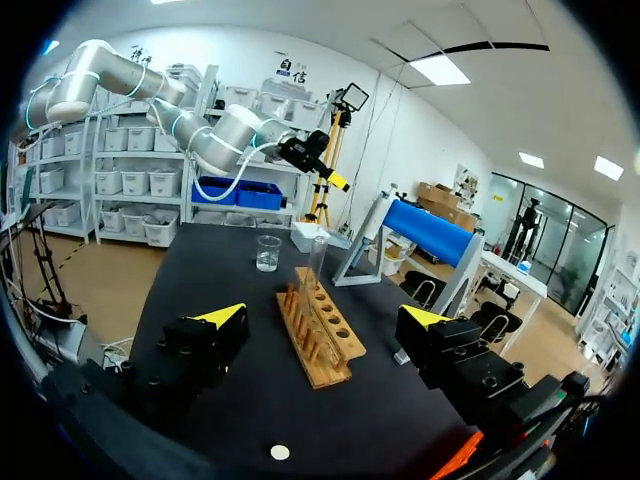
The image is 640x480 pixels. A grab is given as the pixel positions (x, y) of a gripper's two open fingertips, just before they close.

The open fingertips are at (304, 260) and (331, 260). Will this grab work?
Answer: Yes

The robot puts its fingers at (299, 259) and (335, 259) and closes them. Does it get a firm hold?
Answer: Yes

